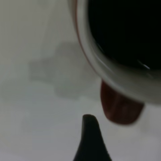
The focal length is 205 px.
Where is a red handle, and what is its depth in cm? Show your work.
Position in the image: (119, 107)
Edges: (100, 97), (137, 118)
Span in pixels = √((137 - 100)² + (118 - 97)²) = 43 px
Real span ≈ 4.5 cm
Depth = focal length × real span / span in pixels = 205 × 4.5 / 43 = 21.5 cm
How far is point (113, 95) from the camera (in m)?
0.21
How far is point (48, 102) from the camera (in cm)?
23.1
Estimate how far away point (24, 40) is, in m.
0.20
